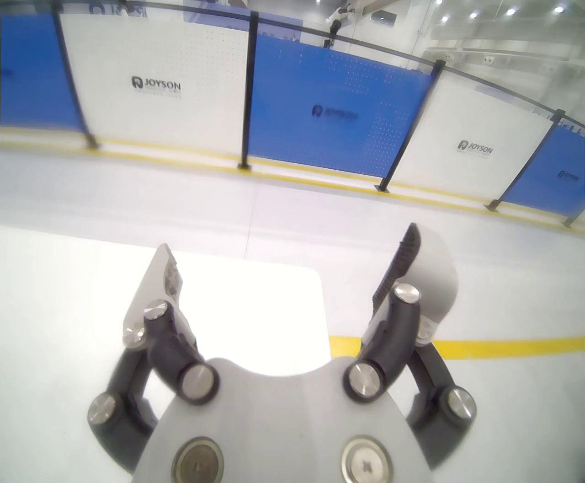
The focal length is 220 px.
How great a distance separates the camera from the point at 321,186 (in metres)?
2.060

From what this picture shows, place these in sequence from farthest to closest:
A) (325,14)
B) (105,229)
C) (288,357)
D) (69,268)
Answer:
(325,14)
(105,229)
(69,268)
(288,357)

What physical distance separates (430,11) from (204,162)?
225.1cm

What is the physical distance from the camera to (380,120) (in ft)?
6.257

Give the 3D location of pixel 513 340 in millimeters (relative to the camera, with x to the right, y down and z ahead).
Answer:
(1362, 640, 1195)

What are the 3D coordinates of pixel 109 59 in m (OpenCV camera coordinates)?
(-1.377, -1.364, 1.596)

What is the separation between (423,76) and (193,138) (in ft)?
6.713

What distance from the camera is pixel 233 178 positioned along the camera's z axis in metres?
1.931

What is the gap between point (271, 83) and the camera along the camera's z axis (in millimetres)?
1722

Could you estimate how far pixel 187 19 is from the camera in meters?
1.457

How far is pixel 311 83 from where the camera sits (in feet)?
5.672

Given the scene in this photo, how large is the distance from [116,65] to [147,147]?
668 mm

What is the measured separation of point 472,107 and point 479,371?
2102 mm

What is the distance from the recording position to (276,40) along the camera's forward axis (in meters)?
1.547

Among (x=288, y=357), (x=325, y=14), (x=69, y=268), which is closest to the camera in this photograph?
(x=288, y=357)

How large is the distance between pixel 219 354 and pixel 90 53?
2.459 m

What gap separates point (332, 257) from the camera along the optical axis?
1.440m

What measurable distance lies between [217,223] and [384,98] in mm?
1710

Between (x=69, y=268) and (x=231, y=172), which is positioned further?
(x=231, y=172)

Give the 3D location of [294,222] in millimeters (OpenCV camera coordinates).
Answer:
(56, -85, 1638)

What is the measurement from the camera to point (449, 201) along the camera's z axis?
7.657ft

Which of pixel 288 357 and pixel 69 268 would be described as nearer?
pixel 288 357

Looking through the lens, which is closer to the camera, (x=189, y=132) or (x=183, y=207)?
(x=183, y=207)
